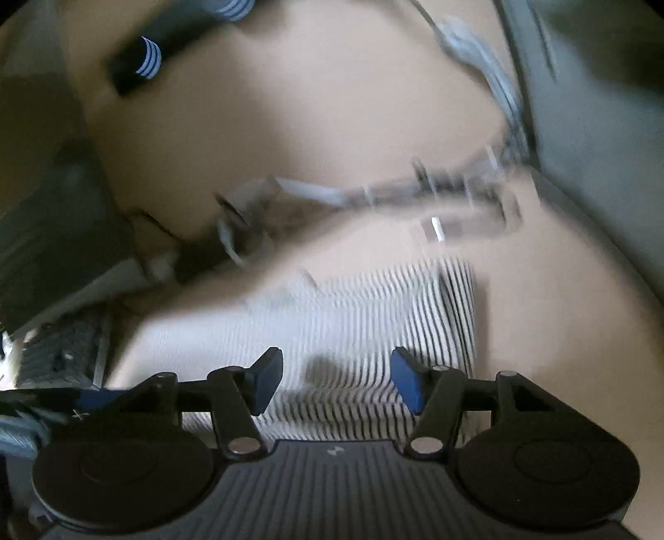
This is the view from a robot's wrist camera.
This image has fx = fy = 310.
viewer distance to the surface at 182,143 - 36.8 cm
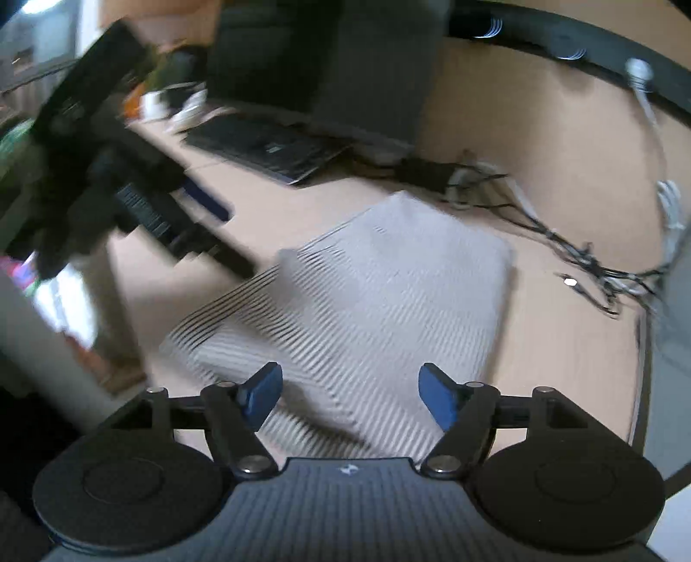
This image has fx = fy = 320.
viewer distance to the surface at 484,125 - 46.2 cm
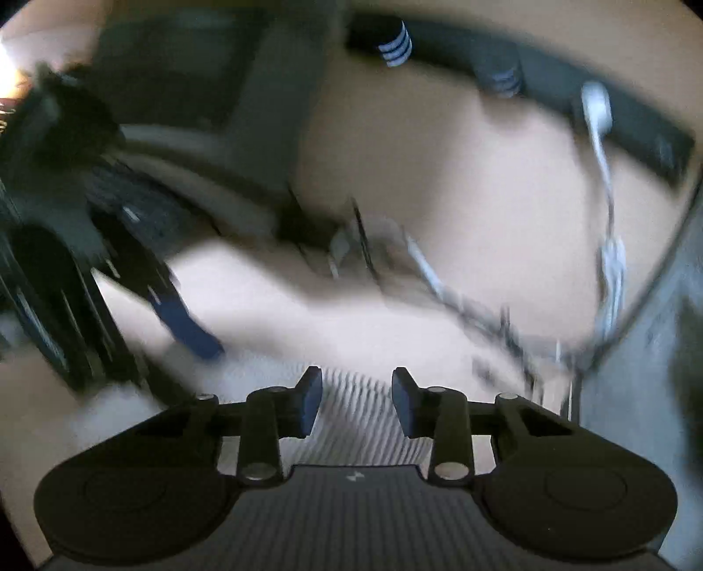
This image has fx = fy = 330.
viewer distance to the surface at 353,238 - 39.1 cm
